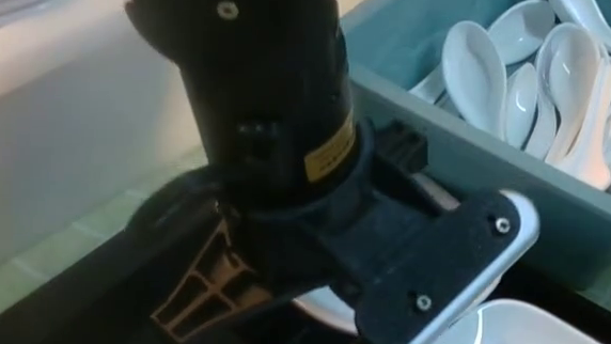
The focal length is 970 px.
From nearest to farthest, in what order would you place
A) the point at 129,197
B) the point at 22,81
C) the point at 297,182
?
the point at 297,182 < the point at 22,81 < the point at 129,197

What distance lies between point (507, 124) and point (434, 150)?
0.334 ft

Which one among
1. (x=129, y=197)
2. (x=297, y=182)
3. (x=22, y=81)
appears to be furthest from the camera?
(x=129, y=197)

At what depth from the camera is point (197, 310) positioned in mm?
396

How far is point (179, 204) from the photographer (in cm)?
35.2

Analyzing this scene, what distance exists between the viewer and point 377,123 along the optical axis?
53.4cm

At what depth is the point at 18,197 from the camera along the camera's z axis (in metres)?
0.509

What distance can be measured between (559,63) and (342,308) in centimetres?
32.0

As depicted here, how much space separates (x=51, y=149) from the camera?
0.503m

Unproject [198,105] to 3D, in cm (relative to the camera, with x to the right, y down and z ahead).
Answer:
(-3.4, -2.1, 31.8)

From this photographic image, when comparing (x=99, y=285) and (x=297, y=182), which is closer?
(x=297, y=182)

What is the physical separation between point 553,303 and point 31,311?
268 mm

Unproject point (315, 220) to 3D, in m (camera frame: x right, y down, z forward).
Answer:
(0.004, 0.018, 0.351)

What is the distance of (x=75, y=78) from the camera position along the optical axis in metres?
0.481

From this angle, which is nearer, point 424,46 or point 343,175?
point 343,175

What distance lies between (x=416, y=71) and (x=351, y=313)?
261mm

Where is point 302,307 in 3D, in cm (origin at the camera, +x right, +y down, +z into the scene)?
(-0.1, 5.6, 40.2)

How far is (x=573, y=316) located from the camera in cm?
50.4

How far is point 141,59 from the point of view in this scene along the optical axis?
506 millimetres

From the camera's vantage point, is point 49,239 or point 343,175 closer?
point 343,175

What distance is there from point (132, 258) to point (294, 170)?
20.4 centimetres

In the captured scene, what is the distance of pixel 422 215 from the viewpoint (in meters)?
0.373

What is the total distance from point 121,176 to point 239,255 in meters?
0.208
